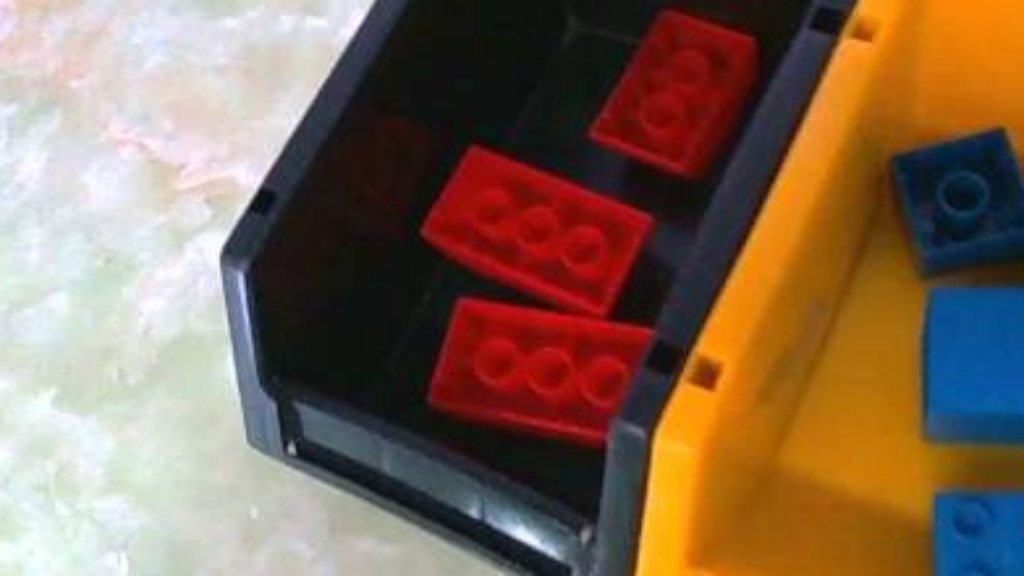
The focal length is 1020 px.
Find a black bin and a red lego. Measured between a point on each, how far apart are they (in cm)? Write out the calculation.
Black bin: at (498, 37), depth ~ 30.9 cm
Red lego: at (674, 106), depth ~ 30.2 cm
Offset across the image ~ 5.7 cm
Depth offset = 30.9 - 30.2 = 0.7 cm
Total distance = sqrt(offset across the image**2 + depth offset**2) = sqrt(5.7**2 + 0.7**2) = 5.7 cm
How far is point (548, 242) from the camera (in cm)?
29.4
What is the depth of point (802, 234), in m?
0.221
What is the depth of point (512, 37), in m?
0.317
